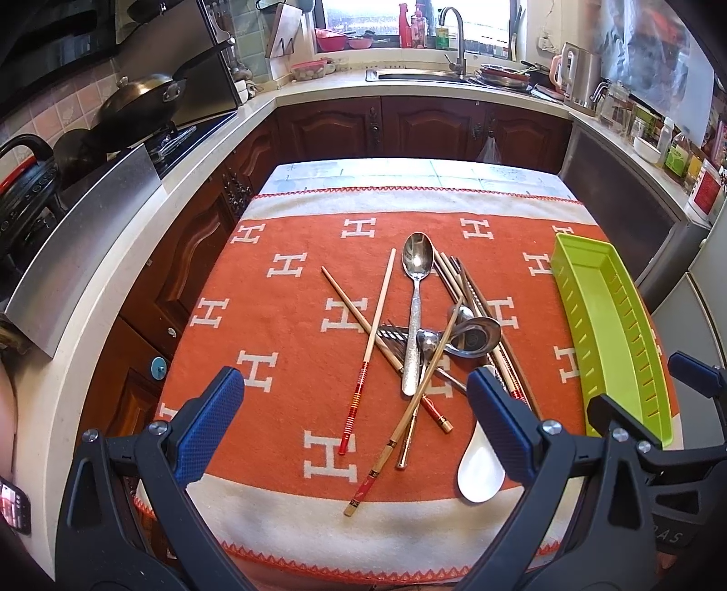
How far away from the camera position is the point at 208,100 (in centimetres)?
65.7

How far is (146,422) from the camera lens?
28.9 cm

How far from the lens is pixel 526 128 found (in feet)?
2.485

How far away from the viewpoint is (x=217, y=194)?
51.6 cm

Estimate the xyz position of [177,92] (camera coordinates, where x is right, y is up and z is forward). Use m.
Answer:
(-0.414, 0.448, 0.430)

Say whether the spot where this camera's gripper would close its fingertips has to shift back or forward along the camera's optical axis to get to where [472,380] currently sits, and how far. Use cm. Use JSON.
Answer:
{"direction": "back", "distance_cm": 2.6}

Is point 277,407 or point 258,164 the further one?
point 258,164

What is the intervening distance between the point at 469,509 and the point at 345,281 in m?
0.277

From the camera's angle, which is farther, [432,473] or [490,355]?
[490,355]

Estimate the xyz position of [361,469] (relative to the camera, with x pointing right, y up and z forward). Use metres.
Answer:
(0.004, -0.154, 0.198)

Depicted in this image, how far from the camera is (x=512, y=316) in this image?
27.9cm

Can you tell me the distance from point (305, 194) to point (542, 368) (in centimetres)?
43.9

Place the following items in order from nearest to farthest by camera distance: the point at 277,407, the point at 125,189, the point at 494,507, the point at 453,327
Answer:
the point at 494,507 < the point at 277,407 < the point at 453,327 < the point at 125,189

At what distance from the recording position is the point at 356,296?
0.316 metres

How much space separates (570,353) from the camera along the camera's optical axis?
9.38 inches

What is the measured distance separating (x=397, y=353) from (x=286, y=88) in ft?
3.358

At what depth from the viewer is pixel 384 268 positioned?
33.9 centimetres

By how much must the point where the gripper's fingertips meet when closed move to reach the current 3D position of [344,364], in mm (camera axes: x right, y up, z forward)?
(-11, -41, 134)

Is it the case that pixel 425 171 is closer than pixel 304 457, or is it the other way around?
pixel 304 457

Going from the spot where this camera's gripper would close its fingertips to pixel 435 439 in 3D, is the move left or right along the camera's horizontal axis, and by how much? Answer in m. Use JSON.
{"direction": "right", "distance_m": 0.068}

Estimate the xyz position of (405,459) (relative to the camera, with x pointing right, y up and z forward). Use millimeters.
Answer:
(41, -143, 197)

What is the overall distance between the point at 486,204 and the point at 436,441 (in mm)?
371

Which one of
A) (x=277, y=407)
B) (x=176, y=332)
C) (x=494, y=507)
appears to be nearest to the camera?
(x=494, y=507)

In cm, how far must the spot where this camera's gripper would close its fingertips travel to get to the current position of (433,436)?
14.2

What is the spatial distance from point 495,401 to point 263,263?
0.337 m

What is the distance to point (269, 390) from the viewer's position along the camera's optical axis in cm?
25.0

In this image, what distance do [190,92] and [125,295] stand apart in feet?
2.508
